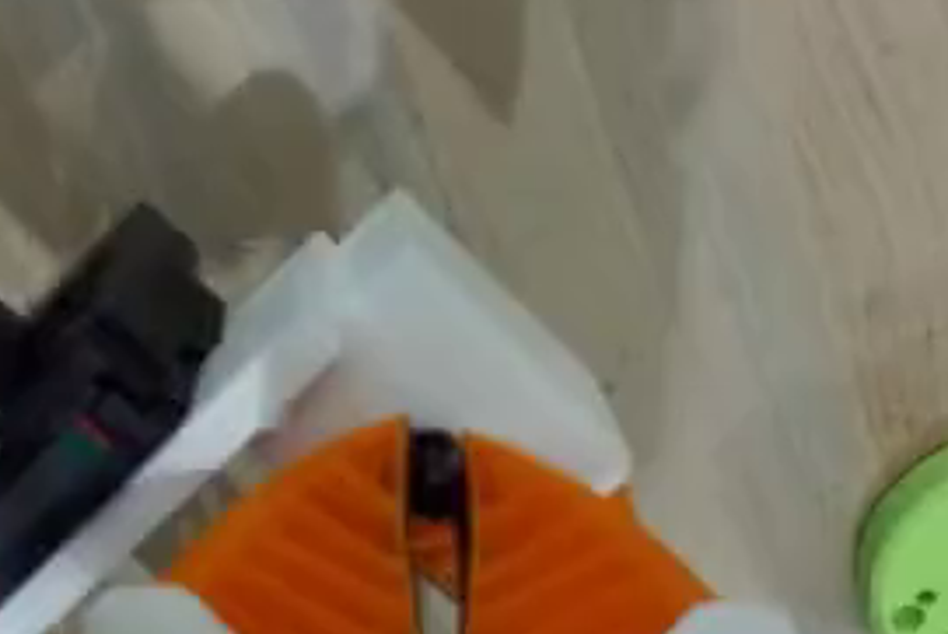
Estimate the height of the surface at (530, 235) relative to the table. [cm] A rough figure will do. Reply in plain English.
Its height is 0 cm.

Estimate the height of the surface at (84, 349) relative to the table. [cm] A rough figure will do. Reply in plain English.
Its height is 19 cm.

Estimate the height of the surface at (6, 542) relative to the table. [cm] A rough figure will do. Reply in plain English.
It's 19 cm up.

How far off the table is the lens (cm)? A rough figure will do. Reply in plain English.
The camera is at 35 cm.

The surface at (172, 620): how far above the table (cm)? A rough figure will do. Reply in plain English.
It's 24 cm up.

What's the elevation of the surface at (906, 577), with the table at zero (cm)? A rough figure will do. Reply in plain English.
Its height is 2 cm.

